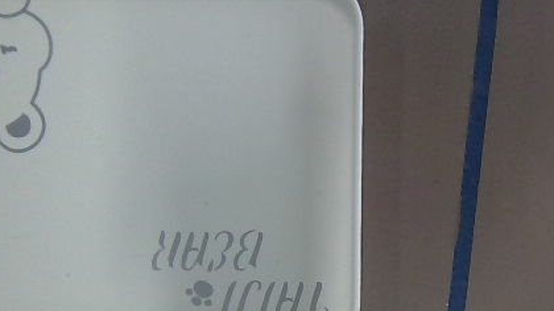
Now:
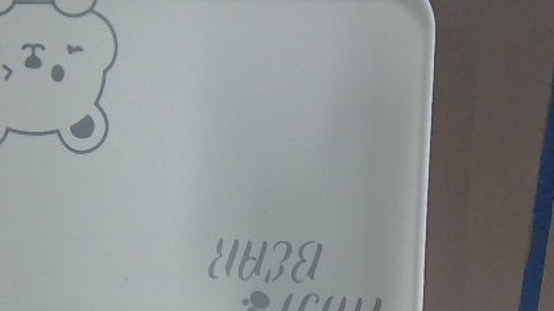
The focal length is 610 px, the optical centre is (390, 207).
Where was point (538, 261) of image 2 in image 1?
[466, 241]
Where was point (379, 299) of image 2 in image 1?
[319, 283]
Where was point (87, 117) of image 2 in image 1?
[23, 116]
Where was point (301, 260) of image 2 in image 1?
[243, 249]
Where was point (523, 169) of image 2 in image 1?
[449, 155]
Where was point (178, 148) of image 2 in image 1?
[117, 144]
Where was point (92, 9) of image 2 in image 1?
[26, 10]
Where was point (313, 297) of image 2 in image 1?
[255, 284]
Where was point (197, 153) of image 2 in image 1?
[136, 149]
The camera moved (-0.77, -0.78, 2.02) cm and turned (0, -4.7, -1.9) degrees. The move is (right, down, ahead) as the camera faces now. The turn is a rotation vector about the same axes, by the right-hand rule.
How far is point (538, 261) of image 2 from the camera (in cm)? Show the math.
Same point in image 1: (466, 241)
Lens distortion: small
With the camera's turn undone = (466, 241) rotated by (0, 4.7, 1.9) degrees = (516, 245)
Parallax in x = 516 - 538 = -22 px
Pixels from centre = 516 - 390 = 126 px
Depth = (focal length · move right - pixels from centre · move ahead) / parallax = (610 · (-0.77) - 126 · 2.02) / (-22) = (-469.7 - 254.52) / (-22) = -724.22 / (-22) = 32.9 cm
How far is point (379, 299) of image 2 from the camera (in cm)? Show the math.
Same point in image 1: (319, 283)
Lens distortion: small
With the camera's turn undone = (319, 283) rotated by (0, 4.7, 1.9) degrees = (367, 281)
Parallax in y = 281 - 299 = -18 px
Pixels from centre = 281 - 207 = 74 px
Depth = (focal length · move down - pixels from centre · move ahead) / parallax = (610 · (-0.78) - 74 · 2.02) / (-18) = (-475.8 - 149.48) / (-18) = -625.28 / (-18) = 34.7 cm
